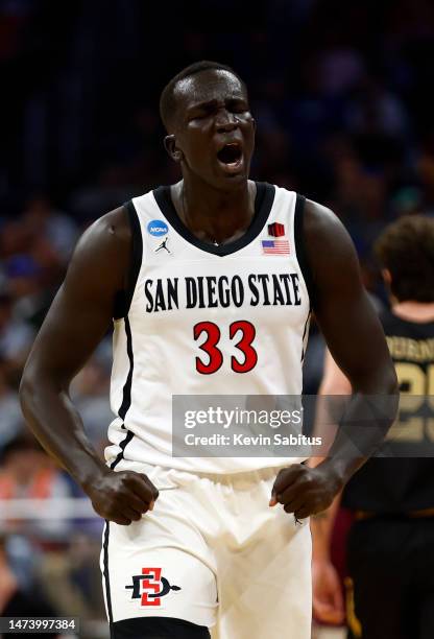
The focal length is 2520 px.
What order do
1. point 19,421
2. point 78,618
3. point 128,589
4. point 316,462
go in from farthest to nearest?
1. point 19,421
2. point 78,618
3. point 316,462
4. point 128,589

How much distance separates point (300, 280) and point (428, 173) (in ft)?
41.7

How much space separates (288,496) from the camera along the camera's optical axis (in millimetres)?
6895

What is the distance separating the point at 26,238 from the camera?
2164 cm

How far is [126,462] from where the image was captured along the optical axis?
24.4ft

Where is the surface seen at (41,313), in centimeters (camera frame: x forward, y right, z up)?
(1903, -133, 4)

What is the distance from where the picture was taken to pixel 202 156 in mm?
7660

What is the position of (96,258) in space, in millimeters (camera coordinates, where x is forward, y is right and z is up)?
(7539, -360, 182)

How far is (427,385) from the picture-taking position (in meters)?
9.44

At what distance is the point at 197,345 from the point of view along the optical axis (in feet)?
24.5

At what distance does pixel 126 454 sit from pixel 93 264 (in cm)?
58

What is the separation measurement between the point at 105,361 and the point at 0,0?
7.04 m

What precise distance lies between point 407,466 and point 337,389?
596 millimetres

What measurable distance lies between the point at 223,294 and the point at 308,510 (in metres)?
0.82

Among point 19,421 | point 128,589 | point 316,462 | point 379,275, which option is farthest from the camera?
point 19,421

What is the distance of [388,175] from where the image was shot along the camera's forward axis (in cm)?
2064

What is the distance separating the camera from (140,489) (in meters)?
6.94

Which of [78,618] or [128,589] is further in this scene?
[78,618]

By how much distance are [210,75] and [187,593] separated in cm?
166

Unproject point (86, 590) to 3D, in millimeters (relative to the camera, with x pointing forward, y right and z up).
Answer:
(12453, -646, -1336)

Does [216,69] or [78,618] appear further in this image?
[78,618]

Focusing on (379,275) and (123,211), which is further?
(379,275)

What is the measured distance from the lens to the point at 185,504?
286 inches
